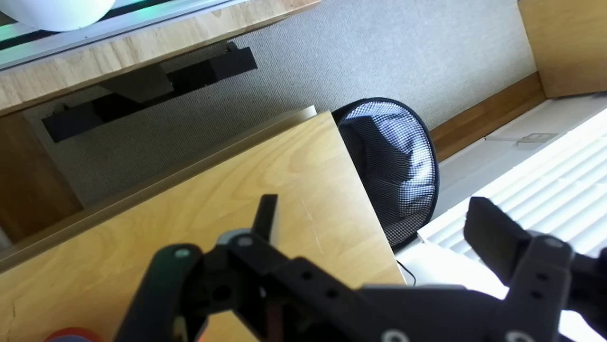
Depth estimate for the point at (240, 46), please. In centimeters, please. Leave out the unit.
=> 121.2
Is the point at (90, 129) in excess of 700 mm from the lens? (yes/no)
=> yes
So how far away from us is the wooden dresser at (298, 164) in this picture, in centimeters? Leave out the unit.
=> 49.9
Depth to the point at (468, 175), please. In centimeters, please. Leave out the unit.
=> 121.2
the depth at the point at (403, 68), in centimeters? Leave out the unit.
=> 140.5
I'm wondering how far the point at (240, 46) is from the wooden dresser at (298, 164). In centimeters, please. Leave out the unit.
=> 85.9
